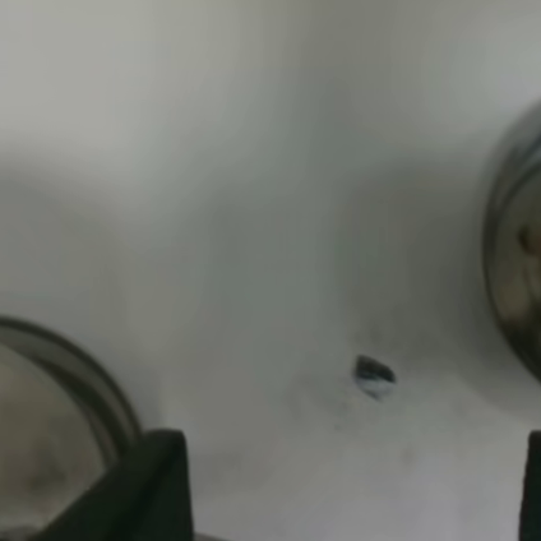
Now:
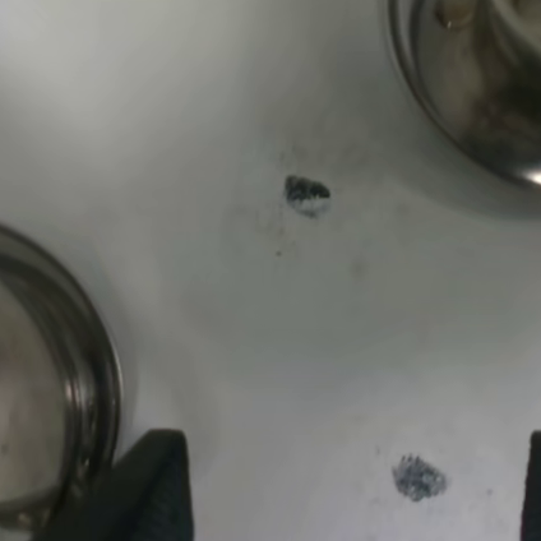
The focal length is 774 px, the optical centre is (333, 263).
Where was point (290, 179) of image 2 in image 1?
[361, 358]
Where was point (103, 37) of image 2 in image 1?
[208, 194]
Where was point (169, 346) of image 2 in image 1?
[215, 500]
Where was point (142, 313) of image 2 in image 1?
[194, 462]
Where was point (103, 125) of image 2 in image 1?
[192, 274]
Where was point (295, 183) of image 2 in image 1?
[365, 362]
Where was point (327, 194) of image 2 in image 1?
[392, 379]
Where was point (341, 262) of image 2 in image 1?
[395, 447]
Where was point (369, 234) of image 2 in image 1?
[425, 424]
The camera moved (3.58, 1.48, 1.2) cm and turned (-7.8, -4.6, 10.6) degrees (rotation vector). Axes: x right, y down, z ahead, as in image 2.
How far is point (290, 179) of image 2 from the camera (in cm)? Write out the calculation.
Same point in image 1: (361, 358)
Lens distortion: small
Without the rotation = (361, 358) rotated by (7.8, 4.6, -10.6) degrees = (430, 240)
Parallax in x = 430 − 290 = 140 px
Pixels from centre = 430 − 333 = 97 px
Depth = (focal length × move right − pixels from centre × move ahead) ÷ parallax = (774 × 3.58 − 97 × 1.2) ÷ 140 = (2770.92 − 116.4) ÷ 140 = 2654.52 ÷ 140 = 19.0 cm
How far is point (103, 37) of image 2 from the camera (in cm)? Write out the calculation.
Same point in image 1: (208, 194)
Lens distortion: small
Without the rotation = (208, 194) rotated by (7.8, 4.6, -10.6) degrees = (249, 107)
Parallax in x = 249 − 103 = 146 px
Pixels from centre = 249 − 333 = -84 px
Depth = (focal length × move right − pixels from centre × move ahead) ÷ parallax = (774 × 3.58 − (-84) × 1.2) ÷ 146 = (2770.92 − (-100.8)) ÷ 146 = 2871.72 ÷ 146 = 19.7 cm
